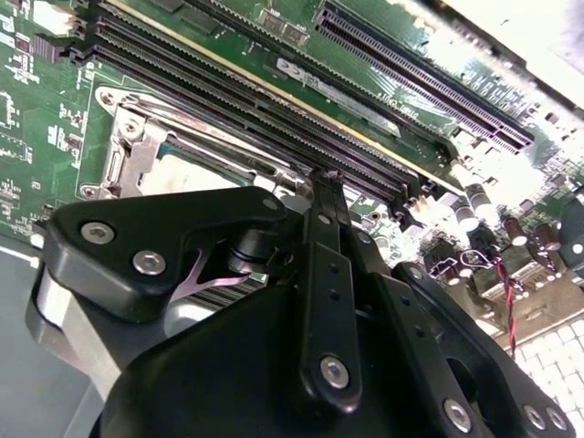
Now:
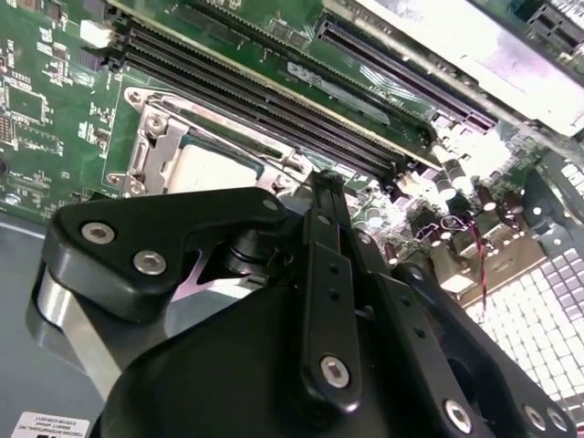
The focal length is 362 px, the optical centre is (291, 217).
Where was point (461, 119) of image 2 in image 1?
[487, 134]
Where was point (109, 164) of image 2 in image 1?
[82, 175]
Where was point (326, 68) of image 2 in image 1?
[326, 70]
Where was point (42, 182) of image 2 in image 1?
[11, 192]
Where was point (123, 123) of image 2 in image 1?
[96, 129]
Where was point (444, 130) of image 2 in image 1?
[466, 149]
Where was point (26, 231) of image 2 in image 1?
out of view
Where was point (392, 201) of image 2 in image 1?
[403, 229]
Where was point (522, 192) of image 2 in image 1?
[558, 225]
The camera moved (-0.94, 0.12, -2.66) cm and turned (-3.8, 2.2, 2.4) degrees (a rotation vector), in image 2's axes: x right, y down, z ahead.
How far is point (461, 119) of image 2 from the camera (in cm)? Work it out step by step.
In image 1: (487, 134)
Lens distortion: small
Without the rotation = (487, 134) rotated by (3.8, -2.2, -2.4) degrees = (469, 102)
Shift in y = 102 - 119 = -17 px
Pixels from centre = 102 - 217 = -115 px
Depth = (focal length * move down - pixels from centre * move ahead) / shift = (362 * 0.12 - (-115) * (-2.66)) / (-17) = (43.44 - 305.9) / (-17) = -262.46 / (-17) = 15.4 cm
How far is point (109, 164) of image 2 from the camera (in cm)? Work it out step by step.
In image 1: (82, 175)
Lens distortion: small
Without the rotation = (82, 175) rotated by (3.8, -2.2, -2.4) degrees = (59, 159)
Shift in x = 59 - 109 = -50 px
Pixels from centre = 59 - 291 = -232 px
Depth = (focal length * move right - pixels from centre * move ahead) / shift = (362 * (-0.94) - (-232) * (-2.66)) / (-50) = (-340.28 - 617.12) / (-50) = -957.4 / (-50) = 19.1 cm
